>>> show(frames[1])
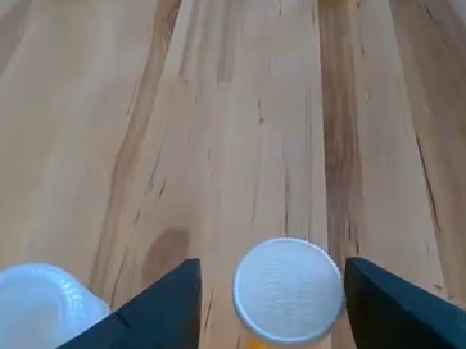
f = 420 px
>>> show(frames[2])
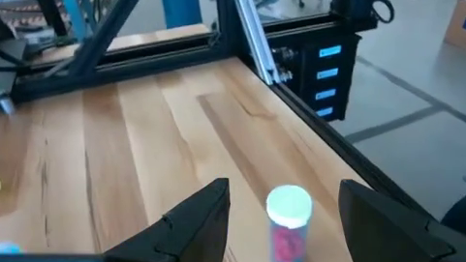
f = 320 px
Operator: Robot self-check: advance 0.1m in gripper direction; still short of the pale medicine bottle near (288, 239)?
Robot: No.
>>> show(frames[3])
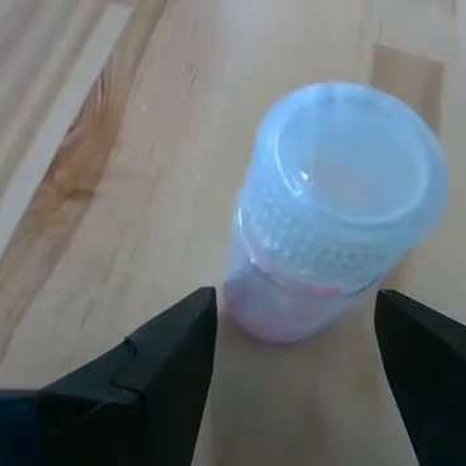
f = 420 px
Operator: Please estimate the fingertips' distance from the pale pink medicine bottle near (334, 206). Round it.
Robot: Approximately 0.05m.
